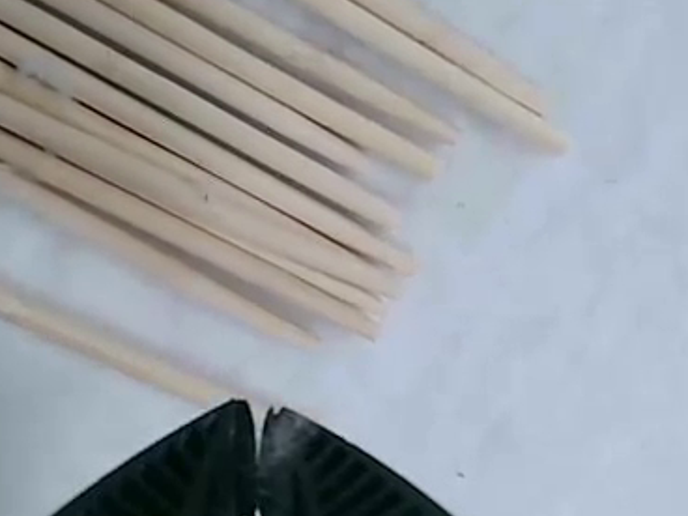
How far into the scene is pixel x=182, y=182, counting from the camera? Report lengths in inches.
7.2 inches

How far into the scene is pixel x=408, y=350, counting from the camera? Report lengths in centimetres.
20.4 centimetres

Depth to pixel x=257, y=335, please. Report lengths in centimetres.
19.5 centimetres

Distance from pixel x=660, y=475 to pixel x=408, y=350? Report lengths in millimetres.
77 millimetres

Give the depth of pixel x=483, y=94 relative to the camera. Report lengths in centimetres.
19.4 centimetres

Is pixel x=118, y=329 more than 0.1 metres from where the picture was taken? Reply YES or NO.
YES

